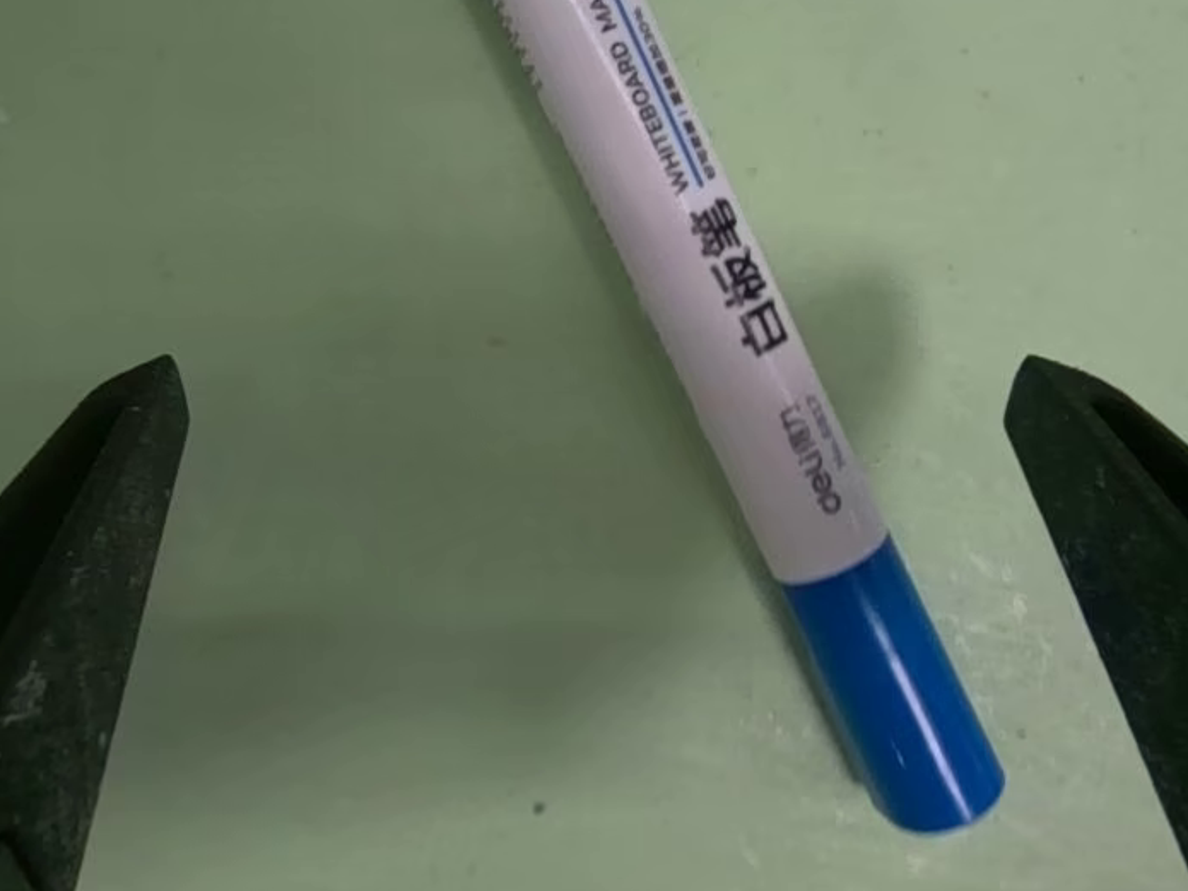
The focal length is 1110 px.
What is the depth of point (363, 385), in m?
0.146
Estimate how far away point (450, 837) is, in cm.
15.5
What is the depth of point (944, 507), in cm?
15.2
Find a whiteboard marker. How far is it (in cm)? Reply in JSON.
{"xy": [792, 464], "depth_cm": 14.0}
